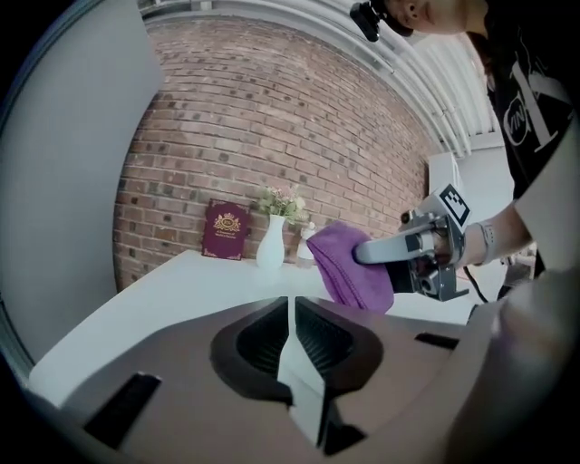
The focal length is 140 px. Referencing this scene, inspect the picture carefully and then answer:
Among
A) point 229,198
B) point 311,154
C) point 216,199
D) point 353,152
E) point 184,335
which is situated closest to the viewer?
point 184,335

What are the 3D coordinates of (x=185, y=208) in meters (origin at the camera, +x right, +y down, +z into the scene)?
(-0.428, -0.089, 0.482)

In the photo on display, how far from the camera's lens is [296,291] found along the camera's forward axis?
1.216 ft

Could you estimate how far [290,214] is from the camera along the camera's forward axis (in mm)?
491

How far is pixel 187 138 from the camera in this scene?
443 millimetres

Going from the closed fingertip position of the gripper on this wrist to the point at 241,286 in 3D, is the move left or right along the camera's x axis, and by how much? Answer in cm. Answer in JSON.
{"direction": "left", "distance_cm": 13.3}

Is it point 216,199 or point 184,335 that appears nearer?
point 184,335

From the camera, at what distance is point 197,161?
474 mm

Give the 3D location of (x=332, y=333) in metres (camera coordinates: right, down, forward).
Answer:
(0.024, 0.058, 0.064)

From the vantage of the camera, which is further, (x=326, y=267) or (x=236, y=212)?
(x=236, y=212)

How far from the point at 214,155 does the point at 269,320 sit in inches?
25.07

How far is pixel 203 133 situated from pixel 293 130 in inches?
16.36

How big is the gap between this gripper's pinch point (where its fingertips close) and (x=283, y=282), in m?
0.33

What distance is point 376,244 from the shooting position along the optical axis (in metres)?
0.14

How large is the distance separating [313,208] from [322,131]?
42.8 centimetres

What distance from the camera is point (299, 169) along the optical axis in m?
0.62

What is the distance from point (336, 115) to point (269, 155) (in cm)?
51.1

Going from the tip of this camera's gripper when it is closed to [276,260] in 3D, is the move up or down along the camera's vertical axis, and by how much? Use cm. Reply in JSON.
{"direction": "down", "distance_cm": 5.9}

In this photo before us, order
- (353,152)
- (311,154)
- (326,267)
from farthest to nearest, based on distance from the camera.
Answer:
(353,152)
(311,154)
(326,267)

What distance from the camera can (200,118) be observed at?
1.463ft

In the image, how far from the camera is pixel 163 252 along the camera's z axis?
46.3 cm

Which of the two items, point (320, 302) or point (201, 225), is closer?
point (320, 302)

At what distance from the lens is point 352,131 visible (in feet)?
2.26

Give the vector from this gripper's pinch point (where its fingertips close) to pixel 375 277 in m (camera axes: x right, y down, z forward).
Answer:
(0.098, 0.005, 0.037)

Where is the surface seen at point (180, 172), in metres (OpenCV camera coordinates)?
(-0.452, -0.241, 0.457)

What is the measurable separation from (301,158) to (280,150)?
106 millimetres

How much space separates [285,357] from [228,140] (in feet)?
2.36
